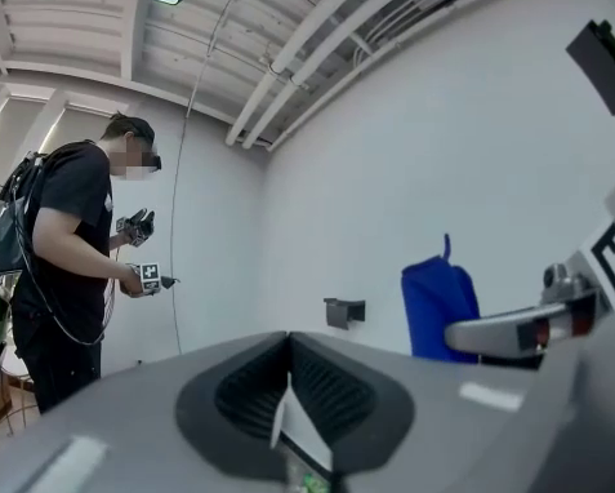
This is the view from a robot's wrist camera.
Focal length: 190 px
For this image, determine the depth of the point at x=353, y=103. 48in.
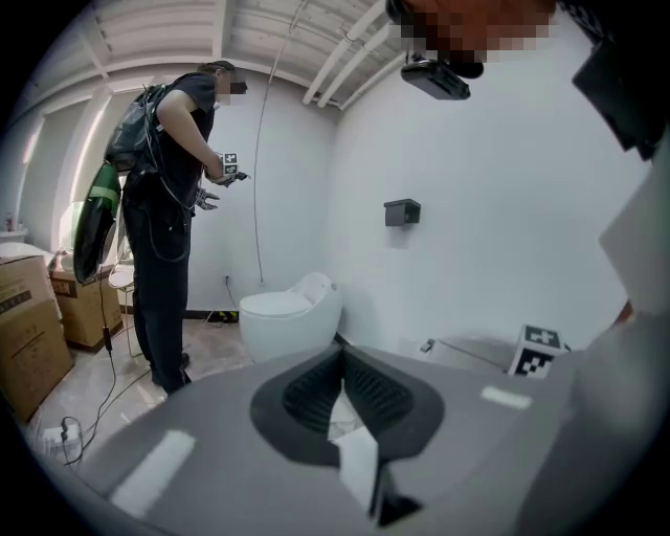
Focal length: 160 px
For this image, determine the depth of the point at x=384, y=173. 39in.
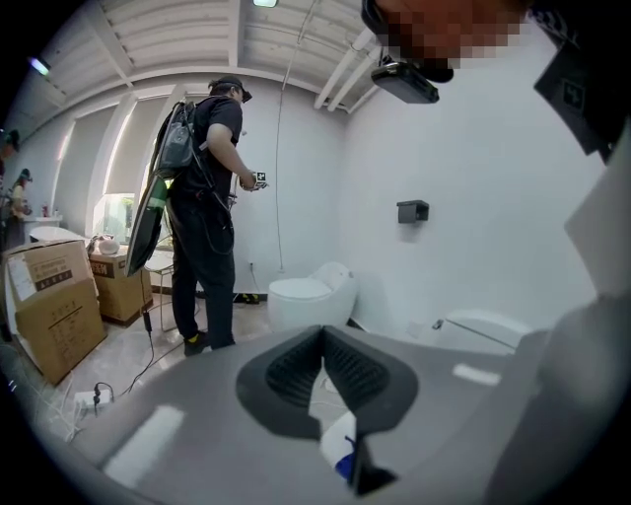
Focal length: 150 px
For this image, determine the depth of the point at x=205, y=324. 39in.
